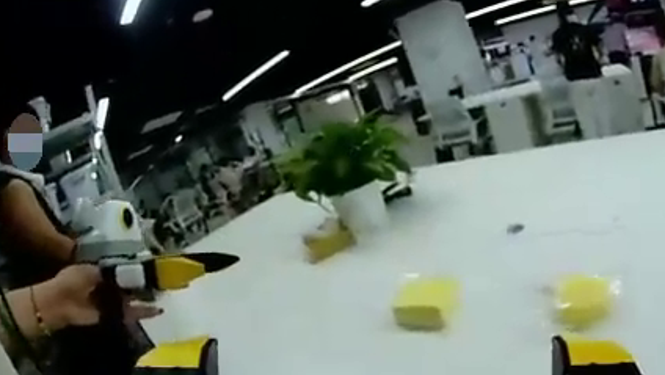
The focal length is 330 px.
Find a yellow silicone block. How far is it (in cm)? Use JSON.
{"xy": [424, 305], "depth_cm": 46.3}
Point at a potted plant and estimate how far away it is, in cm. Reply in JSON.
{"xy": [341, 163], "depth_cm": 79.7}
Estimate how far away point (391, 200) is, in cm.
113.4
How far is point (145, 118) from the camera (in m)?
4.294
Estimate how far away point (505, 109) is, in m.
3.007
